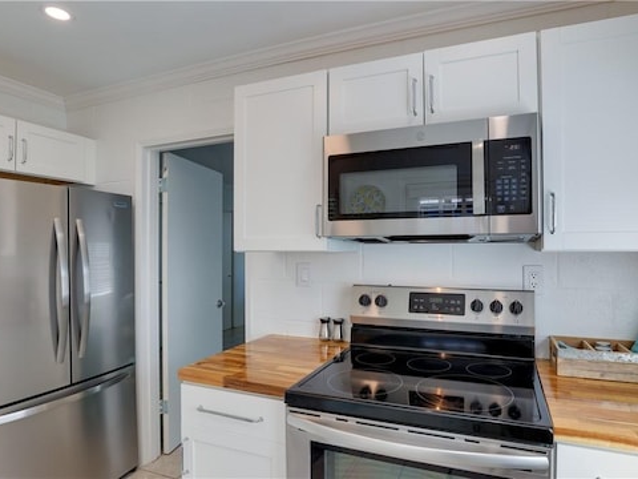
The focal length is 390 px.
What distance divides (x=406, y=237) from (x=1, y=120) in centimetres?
230

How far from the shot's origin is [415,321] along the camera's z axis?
1.69 meters

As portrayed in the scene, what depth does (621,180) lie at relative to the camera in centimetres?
120

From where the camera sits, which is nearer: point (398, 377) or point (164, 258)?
point (398, 377)

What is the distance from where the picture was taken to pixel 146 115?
2.58 metres

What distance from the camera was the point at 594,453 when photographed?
96 centimetres

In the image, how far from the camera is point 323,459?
1251mm

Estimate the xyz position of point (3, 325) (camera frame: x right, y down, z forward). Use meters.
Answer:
(-1.46, 0.40, 1.90)

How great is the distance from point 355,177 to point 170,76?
156 cm

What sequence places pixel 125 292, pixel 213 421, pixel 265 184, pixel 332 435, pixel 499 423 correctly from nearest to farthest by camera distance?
pixel 499 423 < pixel 332 435 < pixel 213 421 < pixel 265 184 < pixel 125 292

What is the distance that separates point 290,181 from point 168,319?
1547 mm

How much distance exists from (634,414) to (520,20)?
5.13 feet

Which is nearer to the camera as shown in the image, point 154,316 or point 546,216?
point 546,216

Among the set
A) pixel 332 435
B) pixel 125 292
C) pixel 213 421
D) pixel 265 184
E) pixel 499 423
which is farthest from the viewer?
pixel 125 292

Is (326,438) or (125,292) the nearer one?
(326,438)

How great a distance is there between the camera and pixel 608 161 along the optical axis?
1.21 metres

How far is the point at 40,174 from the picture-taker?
2.44 m

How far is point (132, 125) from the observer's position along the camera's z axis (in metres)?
2.63

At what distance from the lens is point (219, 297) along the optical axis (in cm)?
334

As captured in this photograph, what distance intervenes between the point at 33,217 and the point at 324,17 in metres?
1.73

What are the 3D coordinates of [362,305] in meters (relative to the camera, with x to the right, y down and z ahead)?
(0.20, 0.31, 1.79)

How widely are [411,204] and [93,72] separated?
216cm

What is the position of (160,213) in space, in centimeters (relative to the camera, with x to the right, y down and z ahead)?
(-107, -18, 270)
